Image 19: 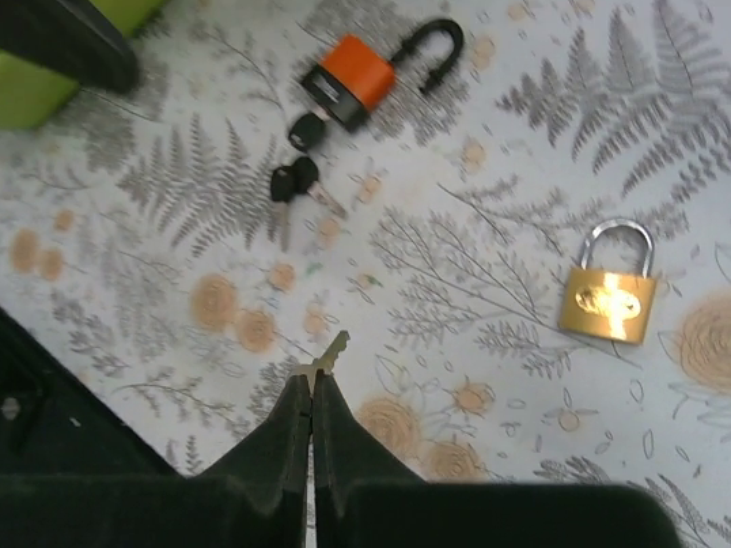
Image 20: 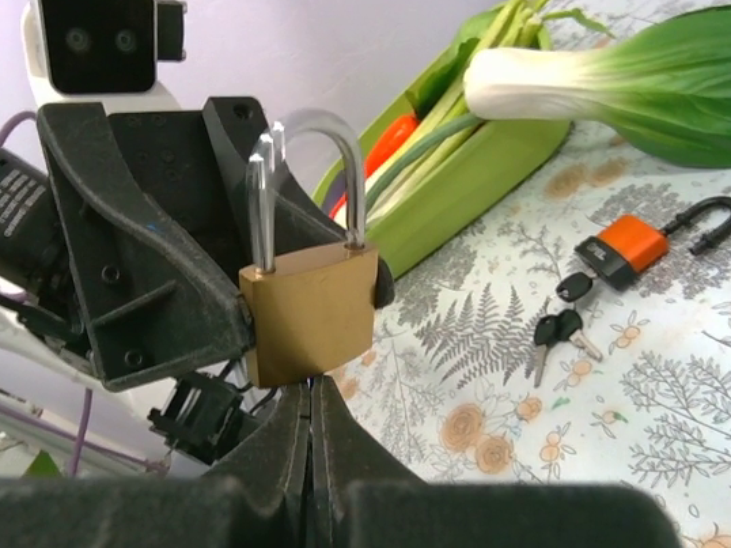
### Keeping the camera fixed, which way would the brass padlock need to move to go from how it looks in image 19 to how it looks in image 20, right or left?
left

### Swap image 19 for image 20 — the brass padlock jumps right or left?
left

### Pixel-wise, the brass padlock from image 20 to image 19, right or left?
right

